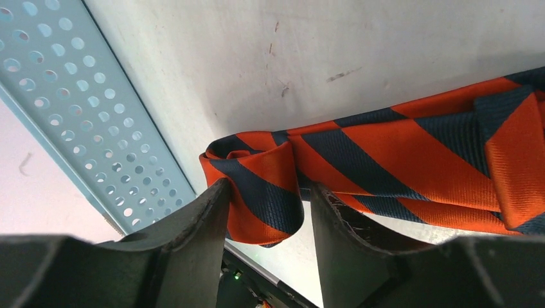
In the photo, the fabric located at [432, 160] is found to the right of the gripper.
